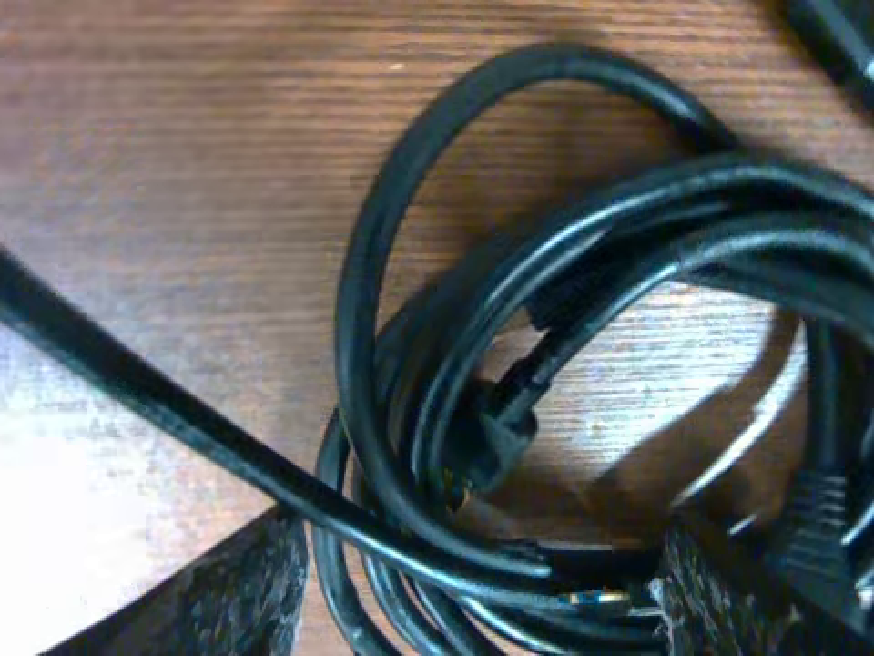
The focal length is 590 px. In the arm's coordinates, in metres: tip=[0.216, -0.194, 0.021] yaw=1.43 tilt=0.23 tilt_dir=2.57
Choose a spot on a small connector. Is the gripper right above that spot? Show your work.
Small connector: pixel (496, 429)
Where the gripper would land: (482, 477)
Offset right in the image ≈ 0.003 m
Offset up in the image ≈ 0.010 m
Image right, in the arm's axes = (cos(yaw), sin(yaw)) = (cos(1.43), sin(1.43)) = (0.140, 0.990)
Image up, in the arm's axes = (-sin(yaw), cos(yaw)) = (-0.990, 0.140)
Move = offset right × image right + offset up × image up = 0.003 × (0.140, 0.990) + 0.010 × (-0.990, 0.140) = (-0.009, 0.004) m
Goal = tip + move = (0.216, -0.194) + (-0.009, 0.004) = (0.207, -0.190) m
Distance to move = √((-0.009)² + 0.004²) = 0.010 m
Lined up (within 0.02 m)? 0.010 < 0.02, so yes
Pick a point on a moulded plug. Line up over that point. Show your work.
Moulded plug: pixel (860, 57)
Where the gripper would land: (482, 477)
Offset right in the image ≈ 0.070 m
Offset up in the image ≈ 0.079 m
Image right, in the arm's axes = (cos(yaw), sin(yaw)) = (cos(1.43), sin(1.43)) = (0.140, 0.990)
Image up, in the arm's axes = (-sin(yaw), cos(yaw)) = (-0.990, 0.140)
Move = offset right × image right + offset up × image up = 0.070 × (0.140, 0.990) + 0.079 × (-0.990, 0.140) = (-0.068, 0.080) m
Goal = tip + move = (0.216, -0.194) + (-0.068, 0.080) = (0.148, -0.114) m
Distance to move = √((-0.068)² + 0.080²) = 0.105 m
Lined up before the move (within 0.02 m)? 0.105 ≥ 0.02, so no
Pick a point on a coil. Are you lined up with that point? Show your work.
Coil: pixel (641, 328)
Where the gripper would land: (482, 477)
Offset right in the image ≈ 0.035 m
Offset up in the image ≈ 0.026 m
Image right, in the arm's axes = (cos(yaw), sin(yaw)) = (cos(1.43), sin(1.43)) = (0.140, 0.990)
Image up, in the arm's axes = (-sin(yaw), cos(yaw)) = (-0.990, 0.140)
Move = offset right × image right + offset up × image up = 0.035 × (0.140, 0.990) + 0.026 × (-0.990, 0.140) = (-0.021, 0.038) m
Goal = tip + move = (0.216, -0.194) + (-0.021, 0.038) = (0.195, -0.156) m
Distance to move = √((-0.021)² + 0.038²) = 0.043 m
Lined up (within 0.02 m)? 0.043 ≥ 0.02, so no
